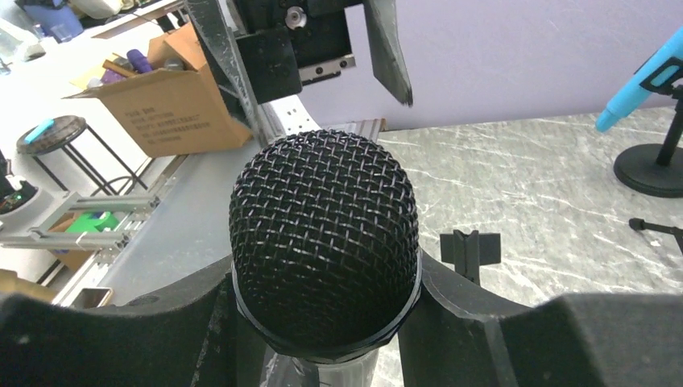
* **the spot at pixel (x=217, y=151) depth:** 95.1 centimeters.
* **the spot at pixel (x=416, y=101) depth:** 80.1 centimeters.
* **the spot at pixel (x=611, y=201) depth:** 53.2 centimeters.
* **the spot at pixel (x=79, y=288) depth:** 68.7 centimeters.
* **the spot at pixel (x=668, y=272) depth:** 43.7 centimeters.
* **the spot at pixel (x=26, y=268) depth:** 200.2 centimeters.
